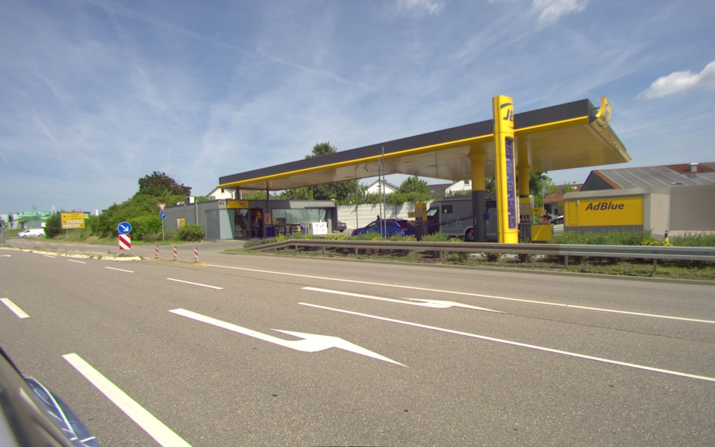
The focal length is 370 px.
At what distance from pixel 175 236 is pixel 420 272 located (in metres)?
28.4

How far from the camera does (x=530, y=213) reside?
63.3ft

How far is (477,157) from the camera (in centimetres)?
2086

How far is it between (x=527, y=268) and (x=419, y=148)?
32.1ft

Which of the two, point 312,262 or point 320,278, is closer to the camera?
point 320,278

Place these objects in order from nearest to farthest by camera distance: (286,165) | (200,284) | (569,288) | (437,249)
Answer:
(569,288), (200,284), (437,249), (286,165)

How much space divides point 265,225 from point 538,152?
23.4 metres

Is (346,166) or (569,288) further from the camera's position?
(346,166)

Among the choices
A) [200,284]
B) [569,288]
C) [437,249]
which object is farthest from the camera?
[437,249]

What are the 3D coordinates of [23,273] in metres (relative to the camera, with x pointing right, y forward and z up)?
(-12.16, 13.76, -1.85)

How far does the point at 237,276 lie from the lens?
38.3ft

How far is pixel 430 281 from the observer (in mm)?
9876

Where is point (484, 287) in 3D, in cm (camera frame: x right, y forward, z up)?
(310, 868, -149)

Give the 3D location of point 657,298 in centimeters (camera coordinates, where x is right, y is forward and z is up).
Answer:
(585, 711, -142)

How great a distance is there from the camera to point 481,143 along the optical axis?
707 inches

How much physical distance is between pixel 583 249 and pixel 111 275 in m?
14.9

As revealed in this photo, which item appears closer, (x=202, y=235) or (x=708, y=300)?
(x=708, y=300)

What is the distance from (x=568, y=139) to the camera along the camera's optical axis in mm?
18023

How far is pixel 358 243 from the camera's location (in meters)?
15.7

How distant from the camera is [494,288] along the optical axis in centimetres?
855

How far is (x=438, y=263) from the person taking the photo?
43.3ft

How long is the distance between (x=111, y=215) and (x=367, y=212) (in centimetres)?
3455

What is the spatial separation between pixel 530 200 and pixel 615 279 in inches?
409
